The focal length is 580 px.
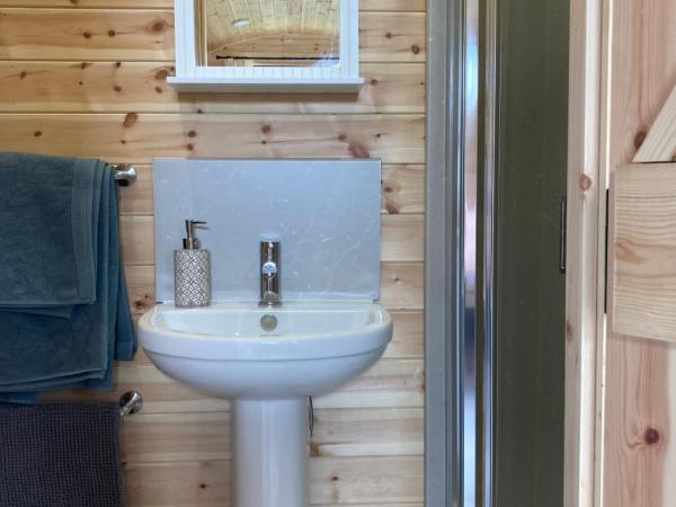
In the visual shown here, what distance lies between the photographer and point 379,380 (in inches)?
58.2

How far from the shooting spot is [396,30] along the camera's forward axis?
1412 mm

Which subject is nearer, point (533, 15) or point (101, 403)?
point (533, 15)

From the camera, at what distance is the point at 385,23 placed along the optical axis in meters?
1.41

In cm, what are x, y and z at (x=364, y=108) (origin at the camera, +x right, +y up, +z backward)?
(6, 35, -142)

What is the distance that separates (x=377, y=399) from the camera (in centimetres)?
148

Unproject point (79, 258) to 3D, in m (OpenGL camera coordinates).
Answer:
(-0.57, -0.01, -1.29)

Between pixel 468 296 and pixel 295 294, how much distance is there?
43 cm

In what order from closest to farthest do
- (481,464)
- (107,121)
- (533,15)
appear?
(533,15)
(481,464)
(107,121)

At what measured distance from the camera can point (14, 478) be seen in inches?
53.0

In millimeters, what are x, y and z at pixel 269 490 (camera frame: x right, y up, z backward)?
(-146, -508, -1249)

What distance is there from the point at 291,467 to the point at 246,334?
303 millimetres

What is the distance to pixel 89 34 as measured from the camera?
1.40m

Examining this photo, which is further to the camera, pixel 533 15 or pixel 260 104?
pixel 260 104

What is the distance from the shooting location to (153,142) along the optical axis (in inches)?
55.9

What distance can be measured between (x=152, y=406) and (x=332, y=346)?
0.66 metres

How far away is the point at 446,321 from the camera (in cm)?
140

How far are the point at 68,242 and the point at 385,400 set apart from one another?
846 millimetres

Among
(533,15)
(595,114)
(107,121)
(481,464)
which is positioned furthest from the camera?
(107,121)

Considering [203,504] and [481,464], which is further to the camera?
[203,504]

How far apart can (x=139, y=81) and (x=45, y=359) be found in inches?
27.0

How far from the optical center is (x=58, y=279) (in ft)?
4.22

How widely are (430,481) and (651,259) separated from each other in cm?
109
